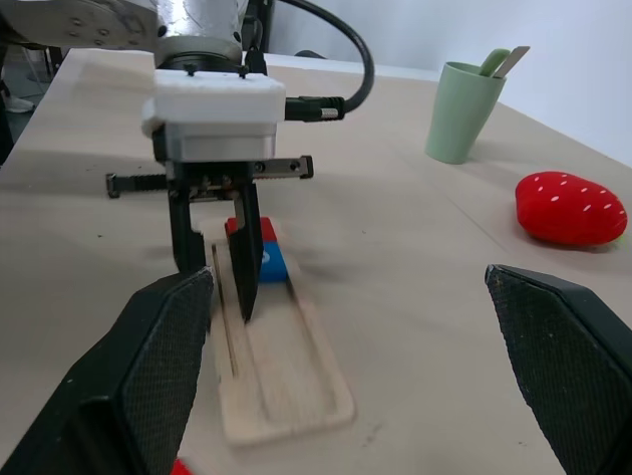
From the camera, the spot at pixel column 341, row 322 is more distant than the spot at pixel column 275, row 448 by 0.07 m.
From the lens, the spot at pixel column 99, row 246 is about 0.25 m away.
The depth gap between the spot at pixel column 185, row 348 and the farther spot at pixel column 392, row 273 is 0.20 m.
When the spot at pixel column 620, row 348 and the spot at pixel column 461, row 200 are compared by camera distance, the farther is the spot at pixel column 461, row 200.
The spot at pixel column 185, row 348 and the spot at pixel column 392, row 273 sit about 0.21 m from each other.
